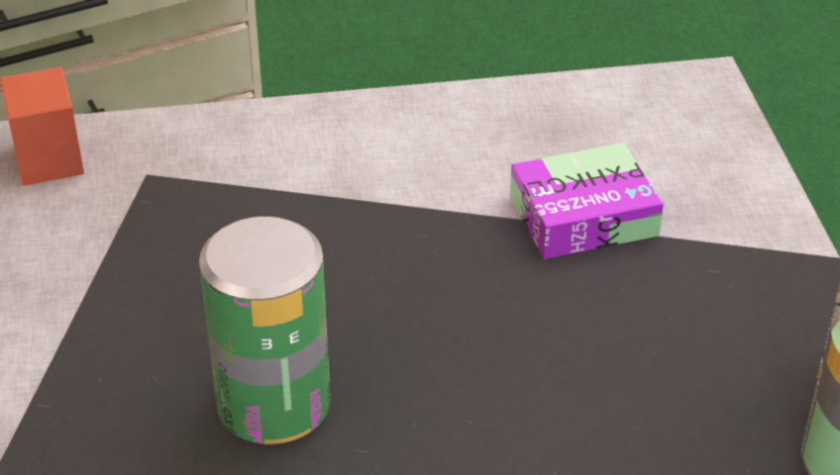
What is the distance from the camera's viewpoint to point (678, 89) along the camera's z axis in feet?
3.80

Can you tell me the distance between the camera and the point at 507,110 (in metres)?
1.14

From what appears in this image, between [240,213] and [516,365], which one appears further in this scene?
[240,213]

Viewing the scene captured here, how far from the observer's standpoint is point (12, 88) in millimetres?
1058

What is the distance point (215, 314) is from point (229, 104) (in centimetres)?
34.0

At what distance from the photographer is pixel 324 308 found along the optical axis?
85.9 centimetres

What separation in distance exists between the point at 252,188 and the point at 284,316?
0.26m

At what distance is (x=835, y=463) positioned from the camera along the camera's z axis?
842mm

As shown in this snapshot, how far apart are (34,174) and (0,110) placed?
1.04m

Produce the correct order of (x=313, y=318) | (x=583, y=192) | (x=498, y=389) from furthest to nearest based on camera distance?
1. (x=583, y=192)
2. (x=498, y=389)
3. (x=313, y=318)

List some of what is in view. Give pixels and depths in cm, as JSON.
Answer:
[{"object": "box", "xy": [585, 200], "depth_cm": 101.5}]

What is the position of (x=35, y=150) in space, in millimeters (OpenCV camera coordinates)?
(-260, -59, 1056)

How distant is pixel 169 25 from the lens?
6.906 feet

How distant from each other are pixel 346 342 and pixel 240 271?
14.9 cm

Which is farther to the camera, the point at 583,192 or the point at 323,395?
the point at 583,192

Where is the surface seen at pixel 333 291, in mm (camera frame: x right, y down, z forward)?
(-55, 34, 991)

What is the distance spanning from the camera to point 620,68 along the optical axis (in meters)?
1.18

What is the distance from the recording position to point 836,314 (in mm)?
827
